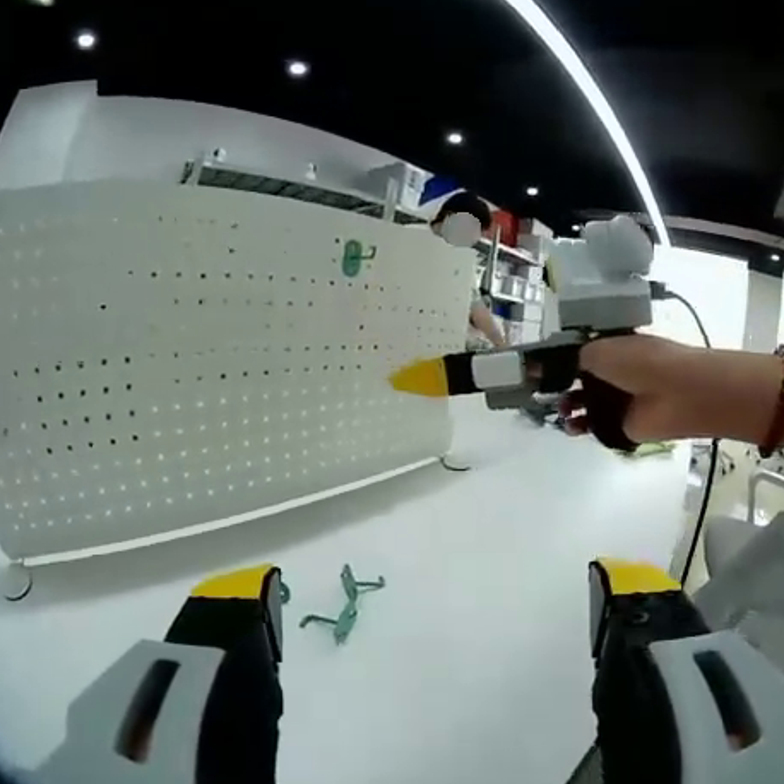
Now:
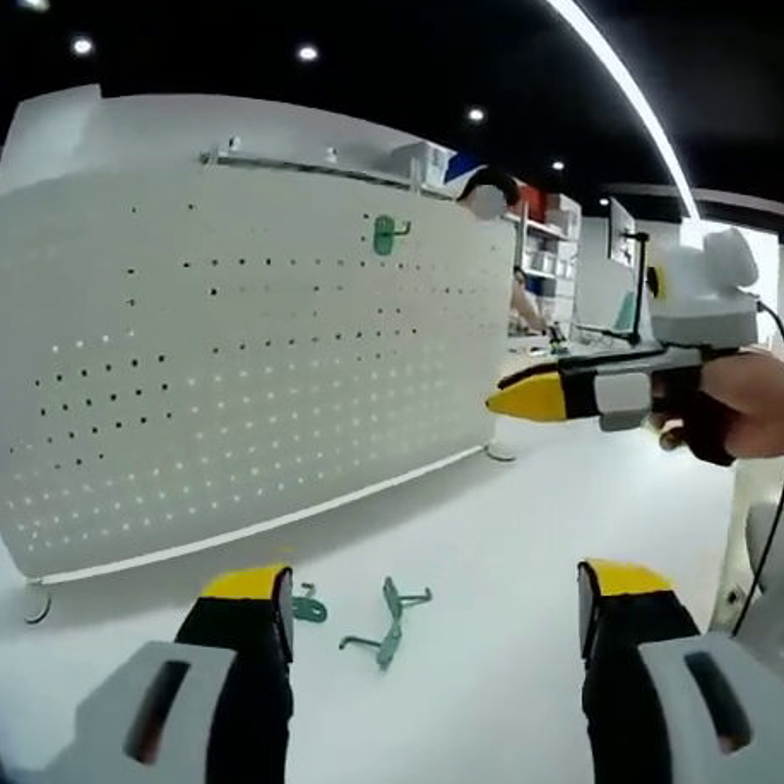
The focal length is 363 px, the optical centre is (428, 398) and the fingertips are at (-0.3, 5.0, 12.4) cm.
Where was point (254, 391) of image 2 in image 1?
[230, 393]
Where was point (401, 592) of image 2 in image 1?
[357, 578]
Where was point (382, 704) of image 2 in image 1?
[345, 681]
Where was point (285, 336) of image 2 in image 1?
[258, 345]
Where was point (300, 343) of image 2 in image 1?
[272, 352]
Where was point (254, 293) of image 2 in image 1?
[229, 306]
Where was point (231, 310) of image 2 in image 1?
[209, 320]
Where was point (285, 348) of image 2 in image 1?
[257, 356]
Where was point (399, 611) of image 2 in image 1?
[355, 595]
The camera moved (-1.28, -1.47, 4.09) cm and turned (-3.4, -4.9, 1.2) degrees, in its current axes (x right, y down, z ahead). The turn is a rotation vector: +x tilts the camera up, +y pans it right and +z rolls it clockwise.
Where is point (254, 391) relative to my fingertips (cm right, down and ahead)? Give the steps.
In image 1: (230, 393)
Lens distortion: too large to triangulate
Depth by eye ≈ 31.7 cm
Right of the camera ≈ -16.6 cm
Down from the camera ≈ -0.7 cm
Offset = (right, down, depth) - fingertips = (-16.6, -0.7, 31.7) - (-0.3, 5.0, 12.4) = (-16.3, -5.7, 19.3) cm
If I closed now, would that point be between the fingertips? no
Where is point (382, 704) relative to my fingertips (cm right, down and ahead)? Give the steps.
In image 1: (345, 681)
Lens distortion: too large to triangulate
Depth by eye ≈ 18.5 cm
Right of the camera ≈ -3.2 cm
Down from the camera ≈ 21.4 cm
Offset = (right, down, depth) - fingertips = (-3.2, 21.4, 18.5) - (-0.3, 5.0, 12.4) = (-2.9, 16.4, 6.1) cm
If I closed now, would that point be between the fingertips? no
